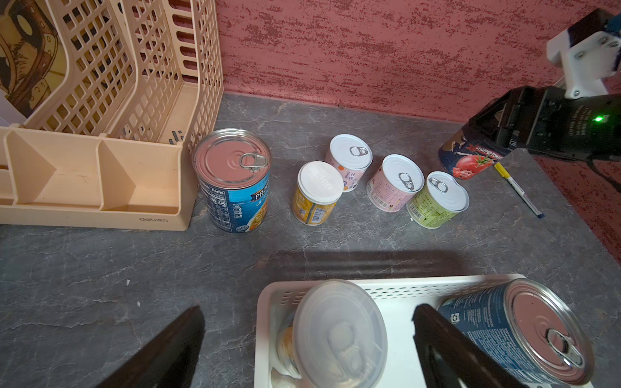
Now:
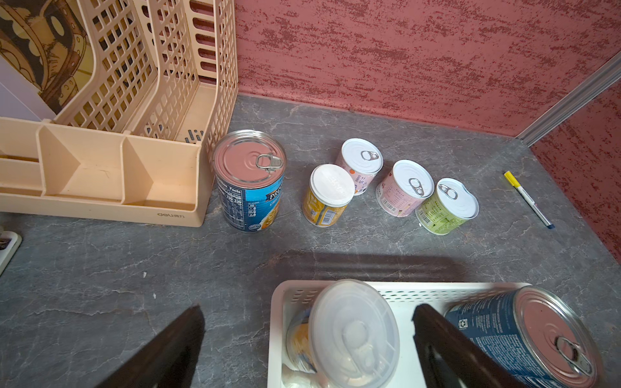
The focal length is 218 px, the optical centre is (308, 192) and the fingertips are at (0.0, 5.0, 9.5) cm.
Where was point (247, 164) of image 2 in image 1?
[230, 164]
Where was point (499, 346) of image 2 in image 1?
[490, 340]
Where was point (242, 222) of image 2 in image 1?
[228, 224]
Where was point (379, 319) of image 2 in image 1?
[366, 319]
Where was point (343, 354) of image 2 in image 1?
[328, 357]
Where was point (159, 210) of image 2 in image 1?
[141, 215]
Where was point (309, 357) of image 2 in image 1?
[295, 361]
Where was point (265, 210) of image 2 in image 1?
[251, 211]
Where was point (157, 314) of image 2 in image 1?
[141, 323]
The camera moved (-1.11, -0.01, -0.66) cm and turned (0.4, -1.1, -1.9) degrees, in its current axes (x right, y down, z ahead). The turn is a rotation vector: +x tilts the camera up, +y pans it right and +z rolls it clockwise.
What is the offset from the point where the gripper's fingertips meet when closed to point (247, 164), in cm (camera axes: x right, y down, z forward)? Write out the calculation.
Same point in image 1: (230, 164)
Lens distortion: small
Without the rotation = (230, 164) rotated by (-0.4, 1.1, 1.9) degrees = (236, 163)
Shift in x = 236 - 247 = -11 px
Pixels from centre = 236 - 308 = -72 px
Depth = (focal length * move right - pixels from centre * move ahead) / shift = (218 * (-1.11) - (-72) * (-0.66)) / (-11) = (-241.98 - 47.52) / (-11) = -289.5 / (-11) = 26.3 cm
Right of the camera: about -7.4 cm
Down from the camera: about -3.2 cm
Offset = (right, down, depth) - fingertips = (-7.4, -3.2, 26.3) - (0.0, 5.0, 9.5) = (-7.4, -8.2, 16.8) cm
If I closed now, would that point be between the fingertips? no
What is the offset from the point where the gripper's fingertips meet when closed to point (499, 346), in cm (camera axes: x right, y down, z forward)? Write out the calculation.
Same point in image 1: (490, 340)
Lens distortion: small
Without the rotation = (490, 340) rotated by (-0.4, 1.1, 1.9) degrees = (493, 351)
Shift in x = 493 - 499 = -6 px, too small to triangulate
Depth: about 22.7 cm
Right of the camera: about 20.0 cm
Down from the camera: about 15.1 cm
Offset = (right, down, depth) - fingertips = (20.0, 15.1, 22.7) - (0.0, 5.0, 9.5) = (20.0, 10.1, 13.2) cm
If I closed now, would that point be between the fingertips? no
